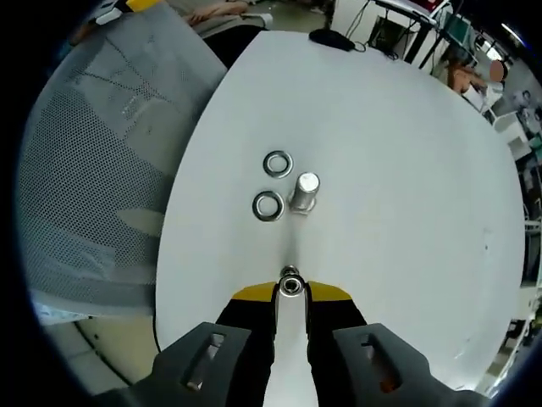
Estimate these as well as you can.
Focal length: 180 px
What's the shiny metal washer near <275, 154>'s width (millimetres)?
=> 36 millimeters
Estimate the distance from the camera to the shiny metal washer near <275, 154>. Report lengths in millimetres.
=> 218 millimeters
